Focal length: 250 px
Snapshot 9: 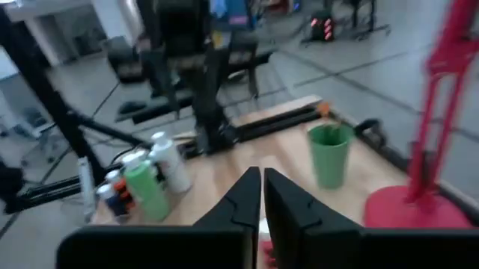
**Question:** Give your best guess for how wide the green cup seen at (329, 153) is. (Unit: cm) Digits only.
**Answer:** 7.0

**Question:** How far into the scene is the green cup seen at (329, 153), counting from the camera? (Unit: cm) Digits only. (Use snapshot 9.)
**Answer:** 46.6

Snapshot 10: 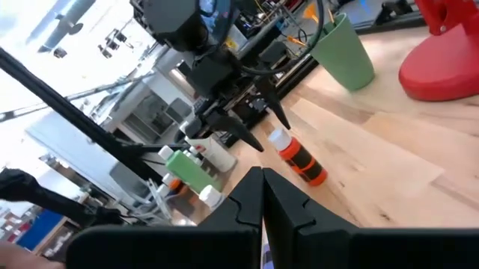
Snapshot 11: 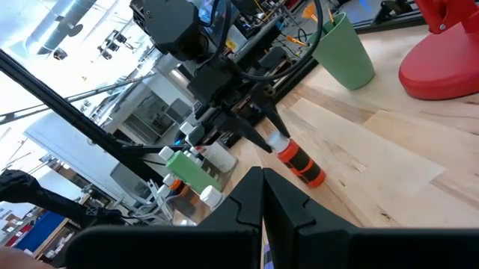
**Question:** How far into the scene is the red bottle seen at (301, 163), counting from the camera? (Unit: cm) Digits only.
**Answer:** 33.7

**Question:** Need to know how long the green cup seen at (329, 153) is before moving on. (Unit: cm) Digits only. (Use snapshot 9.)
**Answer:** 14.6

